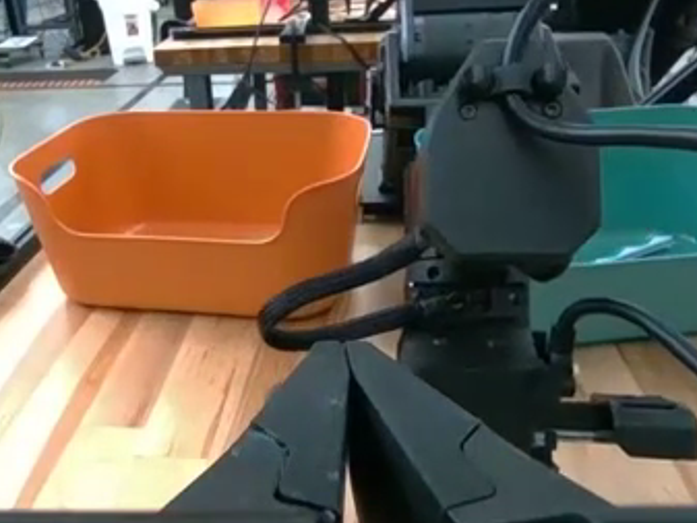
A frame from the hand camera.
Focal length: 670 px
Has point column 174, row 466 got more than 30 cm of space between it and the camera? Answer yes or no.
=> Yes
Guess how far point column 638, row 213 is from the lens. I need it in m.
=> Around 0.632 m
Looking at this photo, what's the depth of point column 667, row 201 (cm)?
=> Around 62.7 cm
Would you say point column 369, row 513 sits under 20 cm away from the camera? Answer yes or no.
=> Yes
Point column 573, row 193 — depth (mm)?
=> Around 239 mm
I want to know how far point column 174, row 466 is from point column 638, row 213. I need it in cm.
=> Around 46.7 cm
